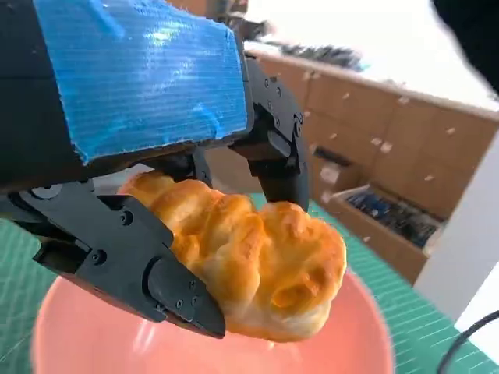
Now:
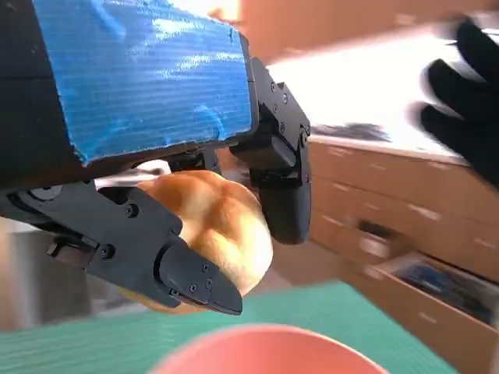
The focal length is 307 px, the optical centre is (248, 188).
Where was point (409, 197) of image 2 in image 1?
[371, 130]
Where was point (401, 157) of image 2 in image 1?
[371, 88]
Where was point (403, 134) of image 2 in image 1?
[376, 64]
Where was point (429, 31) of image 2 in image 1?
out of view
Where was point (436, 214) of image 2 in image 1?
[392, 148]
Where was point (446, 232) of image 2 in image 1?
[398, 166]
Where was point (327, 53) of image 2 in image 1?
out of view
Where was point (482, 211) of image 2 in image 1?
[434, 148]
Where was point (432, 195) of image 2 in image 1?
[392, 129]
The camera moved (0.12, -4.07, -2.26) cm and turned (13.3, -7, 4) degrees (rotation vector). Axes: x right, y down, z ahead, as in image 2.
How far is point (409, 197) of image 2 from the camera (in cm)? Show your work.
Match in image 1: (371, 130)
Lens distortion: small
Without the rotation = (371, 130) rotated by (-13.3, 7, -4) degrees = (412, 191)
Shift in y = 191 - 197 = -6 px, too small to triangulate
Depth ≈ 176.6 cm
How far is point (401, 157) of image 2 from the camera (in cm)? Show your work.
Match in image 1: (371, 88)
Lens distortion: small
Without the rotation = (371, 88) rotated by (-13.3, 7, -4) degrees = (404, 150)
Shift in y = 150 - 157 = -7 px, too small to triangulate
Depth ≈ 178.5 cm
